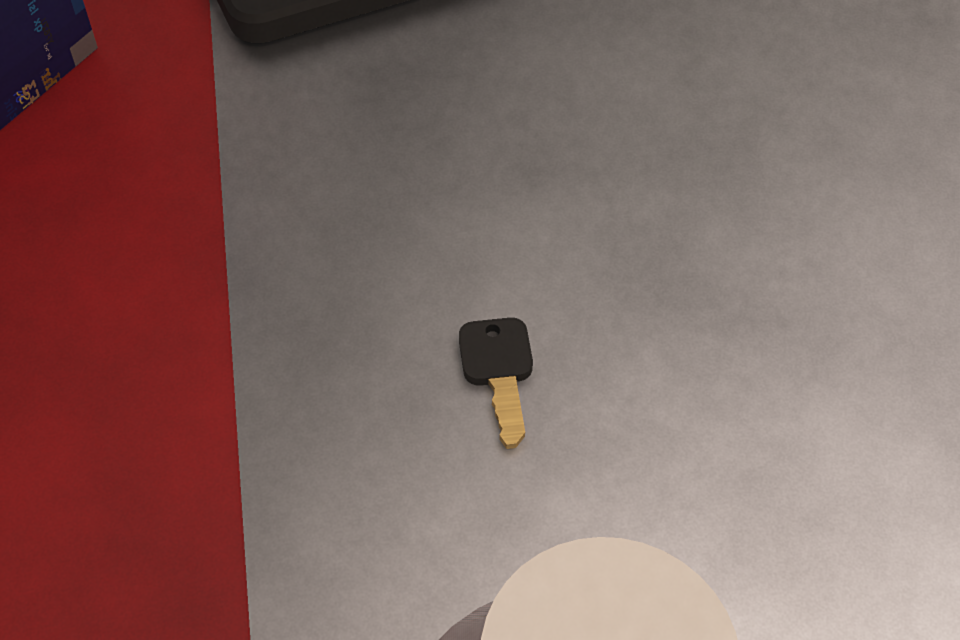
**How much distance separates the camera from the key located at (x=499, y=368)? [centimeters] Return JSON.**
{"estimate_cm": 34}

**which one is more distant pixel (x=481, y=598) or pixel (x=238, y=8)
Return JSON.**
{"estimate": "pixel (x=238, y=8)"}

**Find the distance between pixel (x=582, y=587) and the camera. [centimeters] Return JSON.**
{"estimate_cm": 15}

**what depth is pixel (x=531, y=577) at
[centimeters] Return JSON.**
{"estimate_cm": 16}

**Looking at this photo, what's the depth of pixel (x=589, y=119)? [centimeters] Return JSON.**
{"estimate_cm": 40}

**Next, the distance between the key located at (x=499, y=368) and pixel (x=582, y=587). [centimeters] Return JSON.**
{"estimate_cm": 19}

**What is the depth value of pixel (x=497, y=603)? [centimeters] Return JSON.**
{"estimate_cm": 15}

